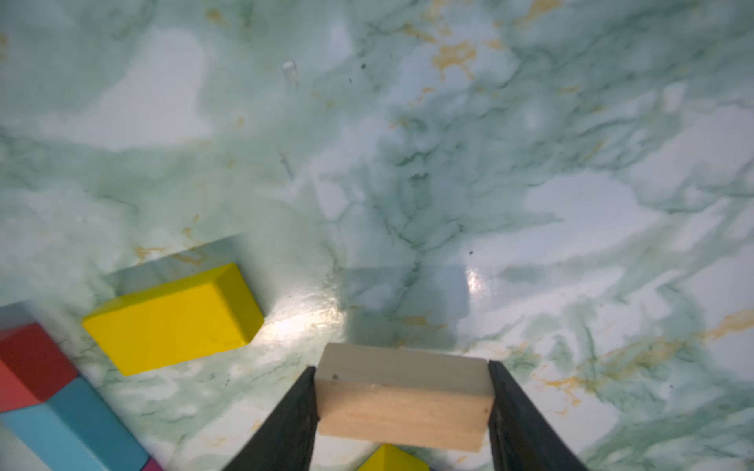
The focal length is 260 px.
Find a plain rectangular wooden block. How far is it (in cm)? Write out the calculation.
Location: (391, 396)
Endpoints: (315, 388), (491, 405)
Apparent size = √((491 − 315)² + (405 − 388)²) = 177 px
Actual size ≈ 5.3 cm
Depth = focal length × actual size ÷ apparent size = 260 × 5.3 ÷ 177 = 7.8 cm
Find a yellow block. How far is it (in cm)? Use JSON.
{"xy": [174, 322], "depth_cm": 9.8}
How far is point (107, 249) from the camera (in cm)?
10.5
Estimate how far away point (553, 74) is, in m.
0.086
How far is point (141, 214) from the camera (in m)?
0.101
